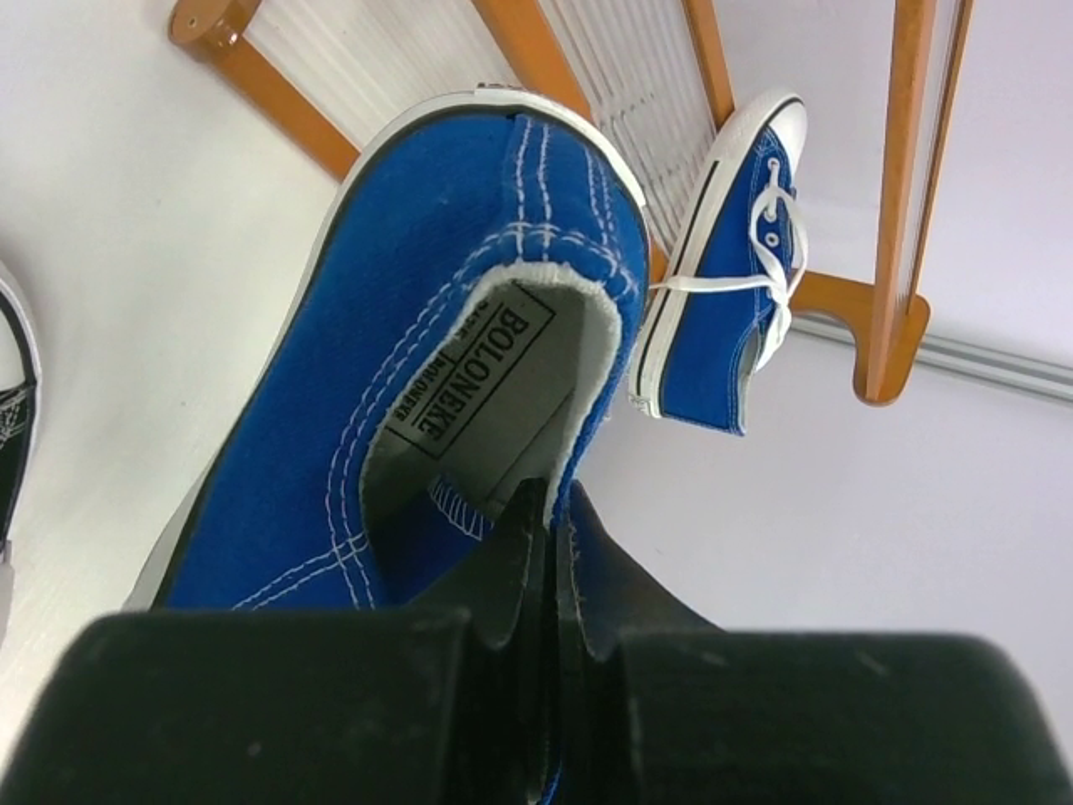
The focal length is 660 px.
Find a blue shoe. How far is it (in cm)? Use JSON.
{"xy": [716, 322], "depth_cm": 41.9}
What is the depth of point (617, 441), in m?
0.866
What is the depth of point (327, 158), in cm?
36.0
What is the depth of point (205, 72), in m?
0.310
